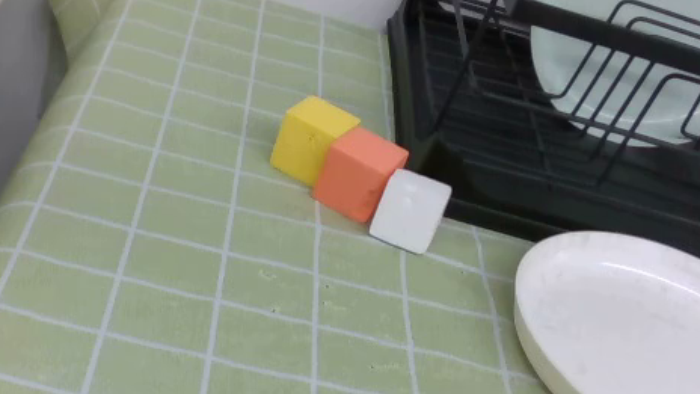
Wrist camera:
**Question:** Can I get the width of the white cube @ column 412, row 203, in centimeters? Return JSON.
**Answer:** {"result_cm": 3.3}

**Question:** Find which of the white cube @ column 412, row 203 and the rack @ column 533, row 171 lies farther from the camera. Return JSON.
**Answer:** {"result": "rack"}

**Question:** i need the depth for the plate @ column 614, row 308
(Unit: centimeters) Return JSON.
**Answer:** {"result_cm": 49.9}

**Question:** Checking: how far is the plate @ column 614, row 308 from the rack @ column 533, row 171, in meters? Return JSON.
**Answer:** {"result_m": 0.112}

